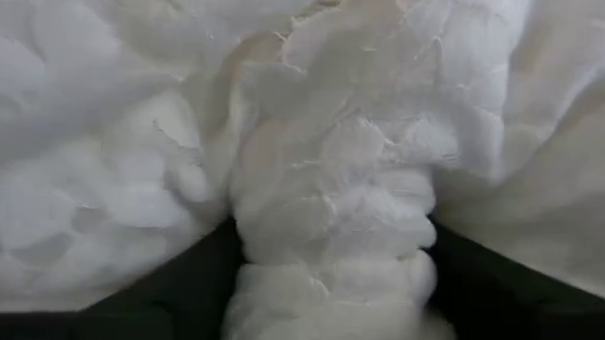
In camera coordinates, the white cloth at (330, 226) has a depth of 69 millimeters.
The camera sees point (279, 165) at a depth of 73 millimeters.
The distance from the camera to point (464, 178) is 80 millimeters.
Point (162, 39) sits 81 millimeters from the camera.
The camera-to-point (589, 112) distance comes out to 83 millimeters.
